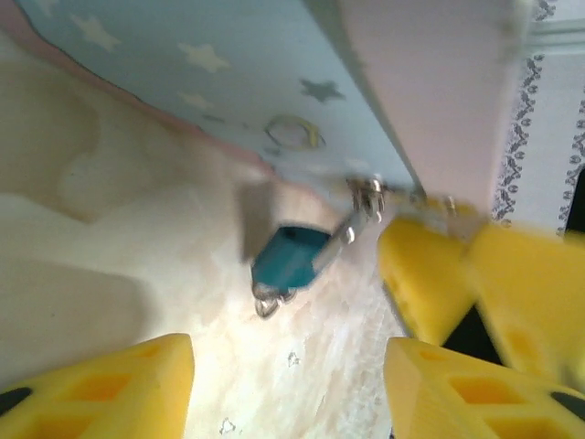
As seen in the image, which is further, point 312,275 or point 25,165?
point 312,275

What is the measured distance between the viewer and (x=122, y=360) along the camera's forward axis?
0.246 feet

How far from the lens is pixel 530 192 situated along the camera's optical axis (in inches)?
23.48

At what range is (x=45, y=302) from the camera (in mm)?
74

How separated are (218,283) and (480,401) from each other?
8.2cm

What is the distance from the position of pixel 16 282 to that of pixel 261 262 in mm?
72

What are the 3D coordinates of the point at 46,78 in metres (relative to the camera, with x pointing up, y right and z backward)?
(0.027, -0.045, -0.067)

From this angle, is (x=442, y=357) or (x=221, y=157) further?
(x=221, y=157)

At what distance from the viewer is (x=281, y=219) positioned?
151 mm

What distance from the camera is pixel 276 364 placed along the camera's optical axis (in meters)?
0.171

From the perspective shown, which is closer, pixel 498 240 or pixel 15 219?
pixel 15 219

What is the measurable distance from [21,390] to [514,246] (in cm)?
11.4

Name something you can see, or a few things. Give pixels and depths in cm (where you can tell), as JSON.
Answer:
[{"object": "marbled beige bench", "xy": [110, 229], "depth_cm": 8.4}, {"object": "key", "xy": [267, 300], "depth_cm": 15.2}, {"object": "small teal-blue padlock", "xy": [291, 258], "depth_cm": 12.0}, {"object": "light-blue cartoon tin box", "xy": [183, 64]}]

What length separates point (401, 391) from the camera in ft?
0.272

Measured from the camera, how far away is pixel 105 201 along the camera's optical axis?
0.082 metres

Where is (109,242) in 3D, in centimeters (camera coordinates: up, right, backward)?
(-0.5, -4.2, -8.4)

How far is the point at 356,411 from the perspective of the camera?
33.0 cm

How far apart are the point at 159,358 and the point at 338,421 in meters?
0.252
